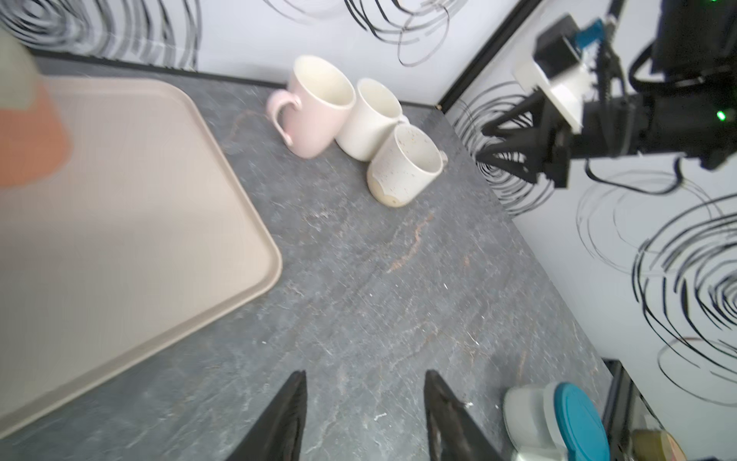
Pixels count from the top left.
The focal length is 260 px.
> Can you confirm the jaws are lined up with the white mug at x=408, y=162 to within 3 cm?
no
> How much approach distance remains between the fingertips and the beige tray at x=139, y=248? Answer in cm. Number only.
14.3
> Sideways distance, fingertips to the beige tray? Answer in cm. Number only. Use signs: + is right.
-20.1
> What's the forward offset of the white mug at x=408, y=162 from the fingertips along the tool axis? Answer in cm. Number only.
28.8
